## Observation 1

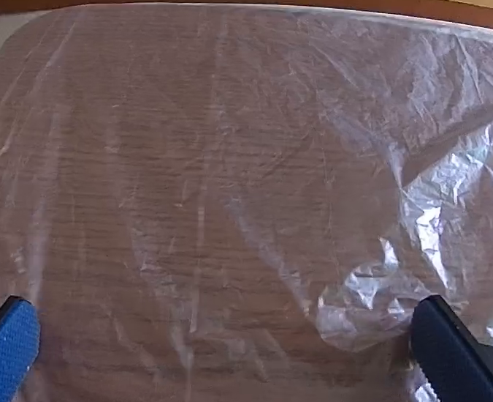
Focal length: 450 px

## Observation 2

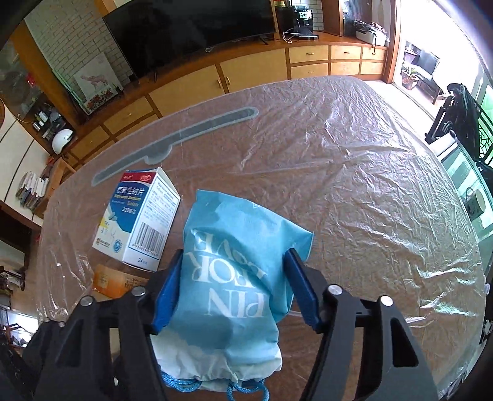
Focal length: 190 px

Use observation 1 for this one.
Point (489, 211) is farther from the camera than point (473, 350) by 5.0 centimeters.
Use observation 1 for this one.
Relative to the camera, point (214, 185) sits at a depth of 13.4 centimeters.
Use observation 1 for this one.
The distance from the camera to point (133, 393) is 10.1 centimeters.
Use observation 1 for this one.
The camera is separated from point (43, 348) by 10.5 centimeters.
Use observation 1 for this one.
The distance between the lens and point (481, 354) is 8.3 centimeters.
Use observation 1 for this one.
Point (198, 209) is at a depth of 12.9 centimeters.
